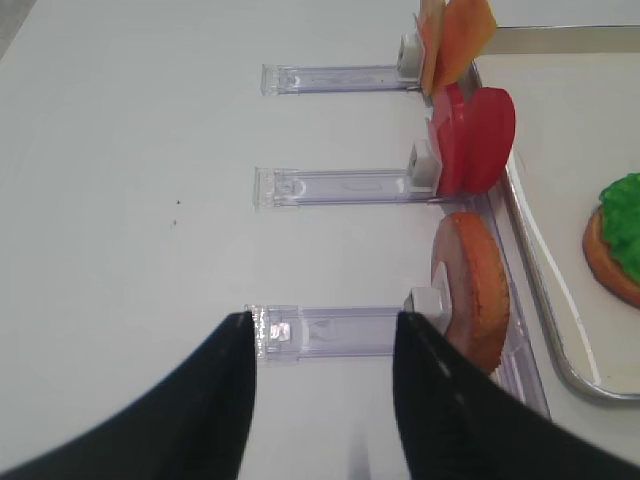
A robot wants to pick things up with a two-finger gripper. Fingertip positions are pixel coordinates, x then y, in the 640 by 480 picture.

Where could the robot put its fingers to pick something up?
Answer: [[417, 126], [524, 150]]

